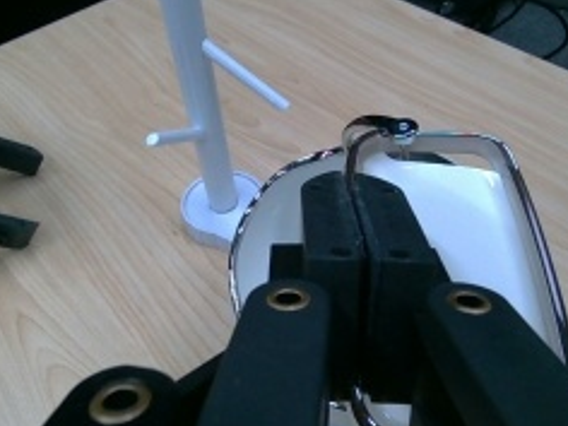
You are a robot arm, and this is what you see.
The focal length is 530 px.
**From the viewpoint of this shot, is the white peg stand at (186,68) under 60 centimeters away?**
yes

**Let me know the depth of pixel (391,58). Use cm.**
I'd say 47.6 centimeters.

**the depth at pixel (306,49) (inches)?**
19.5 inches, roughly.

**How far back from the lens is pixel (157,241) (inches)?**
14.3 inches.

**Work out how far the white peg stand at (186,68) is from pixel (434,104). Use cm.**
About 23.6 centimeters.

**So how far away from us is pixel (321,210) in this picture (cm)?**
It's about 9.6 centimeters away.

